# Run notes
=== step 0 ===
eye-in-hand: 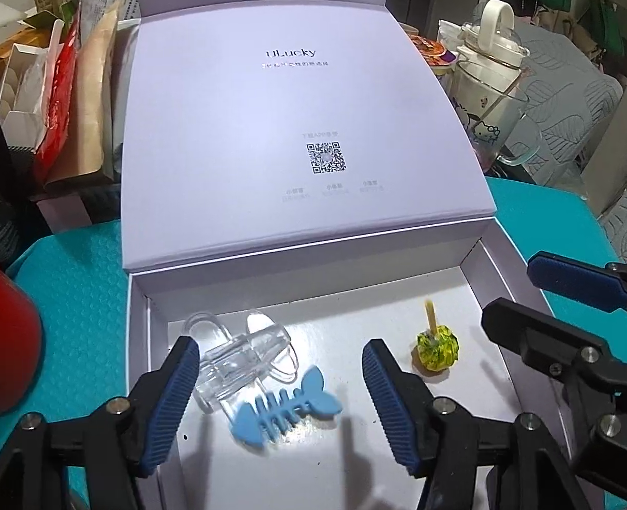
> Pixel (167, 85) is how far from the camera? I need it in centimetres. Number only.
16.3
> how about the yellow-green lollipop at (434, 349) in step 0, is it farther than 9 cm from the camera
Yes
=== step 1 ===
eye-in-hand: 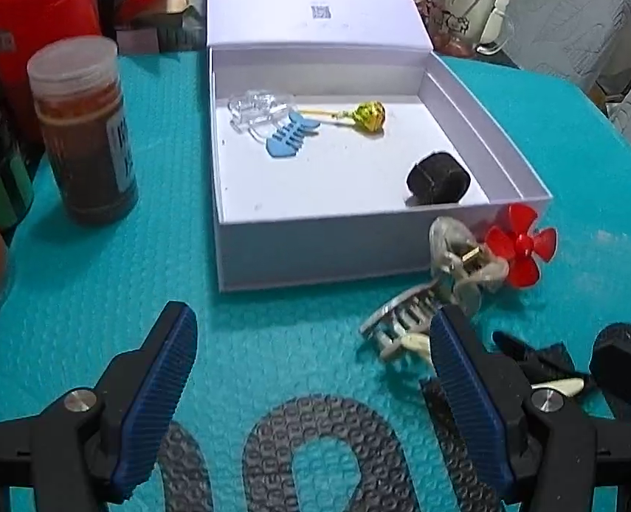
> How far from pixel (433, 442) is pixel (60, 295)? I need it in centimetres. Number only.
23.5
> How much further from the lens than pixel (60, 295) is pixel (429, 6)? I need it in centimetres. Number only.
29.5
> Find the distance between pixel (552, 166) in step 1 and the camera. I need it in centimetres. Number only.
40.1
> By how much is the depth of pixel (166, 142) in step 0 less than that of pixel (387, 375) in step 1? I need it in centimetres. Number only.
9.5
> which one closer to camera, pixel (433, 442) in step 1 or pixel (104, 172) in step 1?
pixel (433, 442) in step 1
